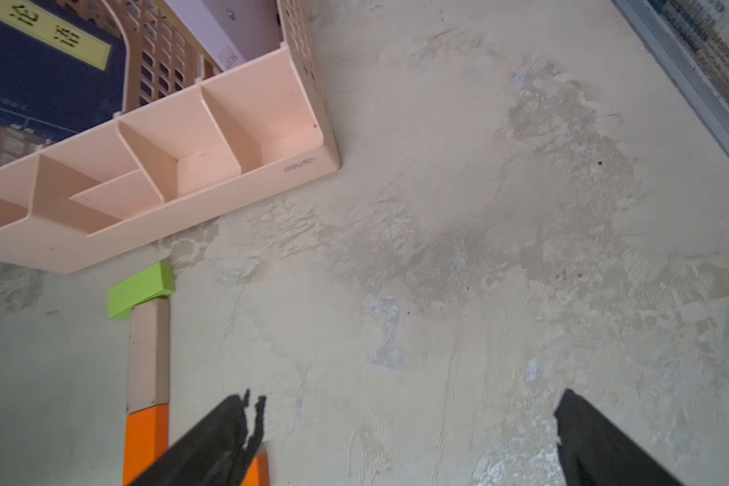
Measured against the claw, the short lime-green block at column 149, row 285 lies left.
The end effector reaches the orange block at column 146, row 423 with its fingertips after moving 8.6 inches to the left, 6.7 inches down and 4.7 inches forward.
In the gripper's forward direction, the gap from the tips to the short lime-green block at column 149, row 285 measures 7.9 inches.
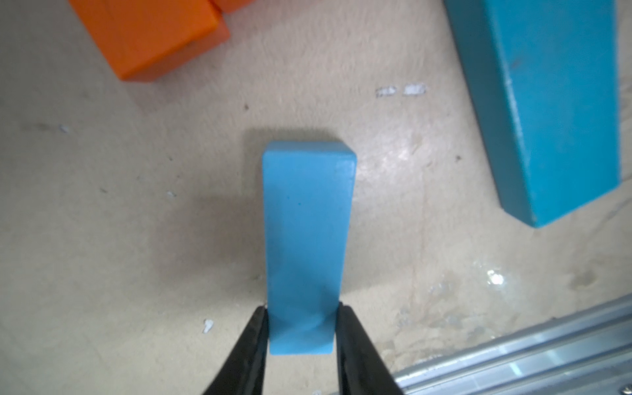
Measured against the claw, the blue block at column 536, row 48 lies right.
The end effector reaches the orange block at column 148, row 35 with its fingertips after moving 1.5 inches to the left, 3.8 inches up and 0.0 inches back.
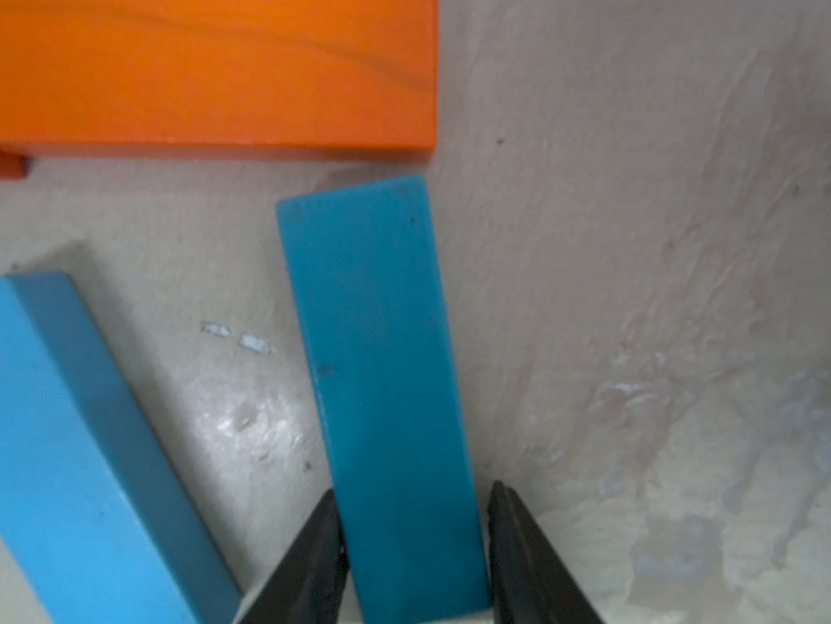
Measured against the claw, the orange block at column 109, row 64 lies left.
The end effector reaches the light blue block at column 4, row 363 with its fingertips after moving 3.3 inches to the left, 1.7 inches up and 0.0 inches forward.
